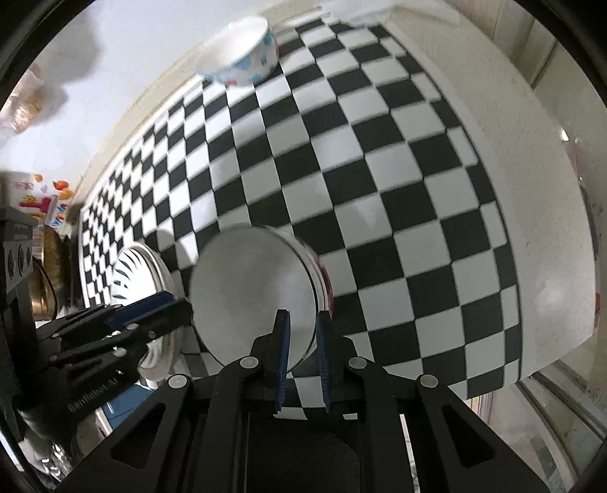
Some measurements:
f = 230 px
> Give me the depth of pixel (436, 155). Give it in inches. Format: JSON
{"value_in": 6.9}
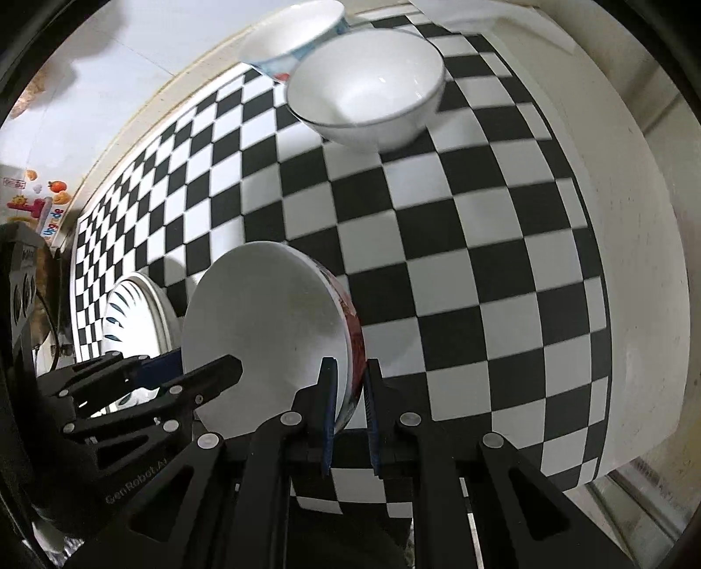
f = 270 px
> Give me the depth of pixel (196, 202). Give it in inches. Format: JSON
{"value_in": 9.9}
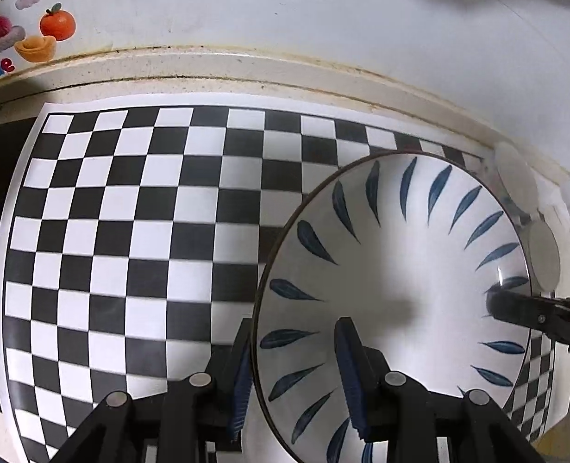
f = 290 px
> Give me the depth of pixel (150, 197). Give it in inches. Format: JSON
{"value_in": 10.4}
